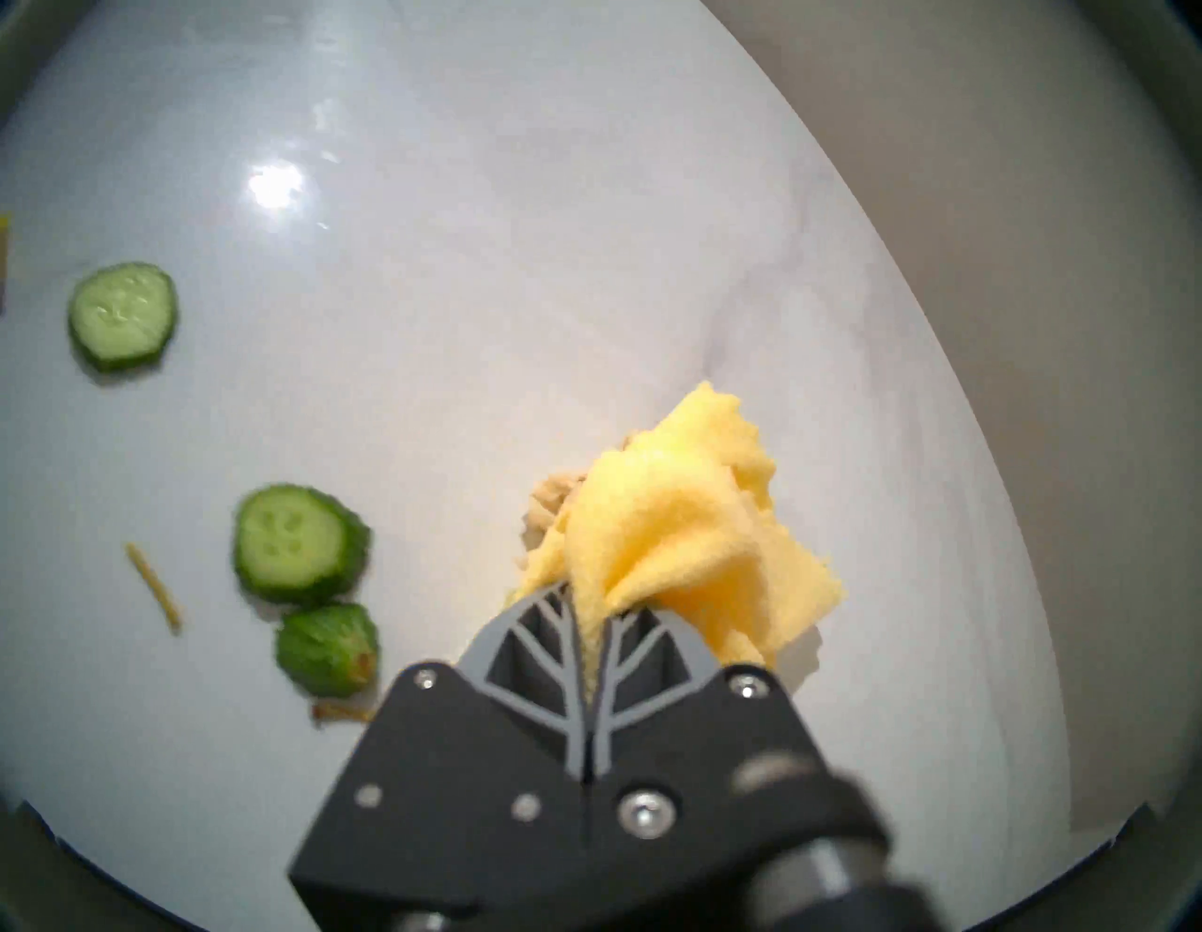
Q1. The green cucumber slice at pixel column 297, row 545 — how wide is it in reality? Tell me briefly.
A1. Approximately 2.8 centimeters.

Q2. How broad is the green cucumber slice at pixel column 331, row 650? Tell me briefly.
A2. Around 2.1 centimeters, I'd say.

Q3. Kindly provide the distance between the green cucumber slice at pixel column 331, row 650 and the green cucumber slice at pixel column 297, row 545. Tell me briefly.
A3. Roughly 2.3 centimeters in a straight line.

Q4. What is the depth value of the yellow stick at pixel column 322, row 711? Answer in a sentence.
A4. It's roughly 8.8 centimeters from the lens.

